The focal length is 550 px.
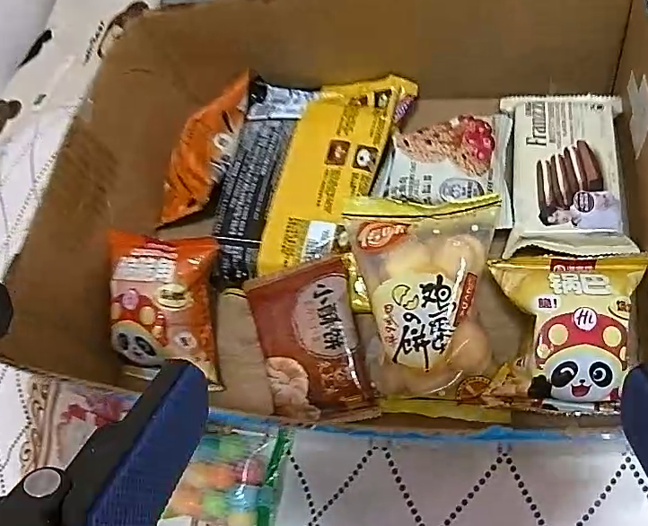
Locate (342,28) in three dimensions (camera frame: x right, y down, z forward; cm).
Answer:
(0.9, -14.7, 32.8)

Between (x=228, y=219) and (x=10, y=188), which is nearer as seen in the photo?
(x=228, y=219)

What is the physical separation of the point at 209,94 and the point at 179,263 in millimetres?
156

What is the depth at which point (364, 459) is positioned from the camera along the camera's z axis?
287mm

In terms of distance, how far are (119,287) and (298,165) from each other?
13.1cm

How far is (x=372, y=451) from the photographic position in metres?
0.287

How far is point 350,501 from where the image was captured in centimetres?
28.2

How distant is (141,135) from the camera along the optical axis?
0.368 metres

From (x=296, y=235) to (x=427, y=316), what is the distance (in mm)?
91

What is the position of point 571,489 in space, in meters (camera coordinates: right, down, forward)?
(0.121, 0.119, 0.246)

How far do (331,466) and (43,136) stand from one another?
41.9cm

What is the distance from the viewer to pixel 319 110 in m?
0.344

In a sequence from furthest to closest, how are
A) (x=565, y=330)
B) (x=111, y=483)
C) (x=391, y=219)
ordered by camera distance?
(x=391, y=219)
(x=565, y=330)
(x=111, y=483)

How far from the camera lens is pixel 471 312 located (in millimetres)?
268

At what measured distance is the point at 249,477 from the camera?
1.007 ft

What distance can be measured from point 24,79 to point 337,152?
110.2cm

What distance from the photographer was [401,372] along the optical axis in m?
0.270

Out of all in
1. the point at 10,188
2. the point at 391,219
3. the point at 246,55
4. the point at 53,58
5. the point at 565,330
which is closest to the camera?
the point at 565,330

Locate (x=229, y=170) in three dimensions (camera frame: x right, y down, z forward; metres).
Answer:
(-0.061, -0.057, 0.348)

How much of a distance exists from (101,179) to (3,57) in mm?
1084

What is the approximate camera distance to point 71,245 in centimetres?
31.1

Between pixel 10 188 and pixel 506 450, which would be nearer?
pixel 506 450

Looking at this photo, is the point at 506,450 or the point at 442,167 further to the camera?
the point at 442,167
